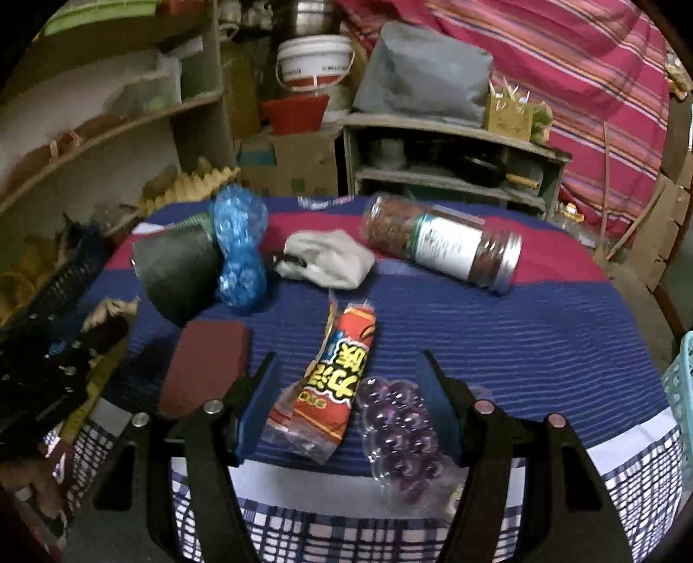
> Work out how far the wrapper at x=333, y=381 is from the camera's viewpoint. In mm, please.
150 millimetres
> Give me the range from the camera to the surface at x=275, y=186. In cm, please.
79.6 centimetres
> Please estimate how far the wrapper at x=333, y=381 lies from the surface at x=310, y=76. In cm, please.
102.1 centimetres
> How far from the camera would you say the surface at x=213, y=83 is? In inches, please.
22.2 inches
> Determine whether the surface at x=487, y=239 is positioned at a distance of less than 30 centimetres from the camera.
yes
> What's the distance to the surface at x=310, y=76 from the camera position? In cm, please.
75.0 centimetres
